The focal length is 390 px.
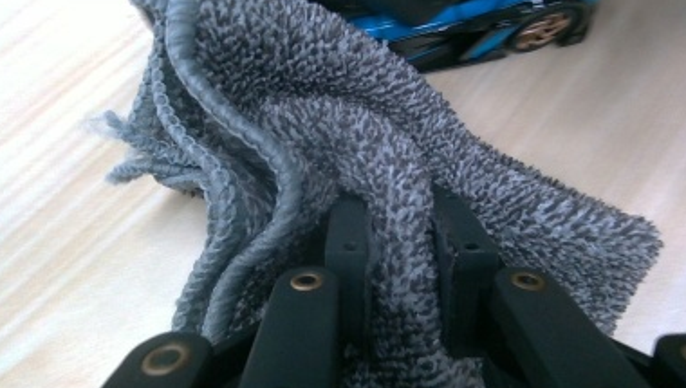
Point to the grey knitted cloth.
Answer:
(334,130)

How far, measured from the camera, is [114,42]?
14.5 cm

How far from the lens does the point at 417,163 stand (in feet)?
0.289

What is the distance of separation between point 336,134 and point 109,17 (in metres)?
0.117

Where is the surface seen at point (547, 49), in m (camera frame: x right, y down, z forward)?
(0.075, -0.053, 0.141)

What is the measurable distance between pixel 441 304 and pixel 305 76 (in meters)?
0.057

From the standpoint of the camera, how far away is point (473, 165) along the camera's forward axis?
0.096m

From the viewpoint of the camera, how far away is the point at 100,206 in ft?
0.419

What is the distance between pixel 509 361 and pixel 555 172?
86 millimetres

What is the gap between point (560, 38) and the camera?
135 mm

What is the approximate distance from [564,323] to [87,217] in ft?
0.441

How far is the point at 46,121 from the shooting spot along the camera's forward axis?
0.448 ft

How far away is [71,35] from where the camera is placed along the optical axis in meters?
0.146

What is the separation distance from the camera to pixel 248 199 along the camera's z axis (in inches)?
3.24

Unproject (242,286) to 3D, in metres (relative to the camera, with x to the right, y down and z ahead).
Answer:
(-0.022, 0.020, 0.086)

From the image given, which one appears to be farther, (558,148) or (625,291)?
(558,148)

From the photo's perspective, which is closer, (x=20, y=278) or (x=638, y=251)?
(x=638, y=251)

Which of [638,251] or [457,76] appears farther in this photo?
[457,76]
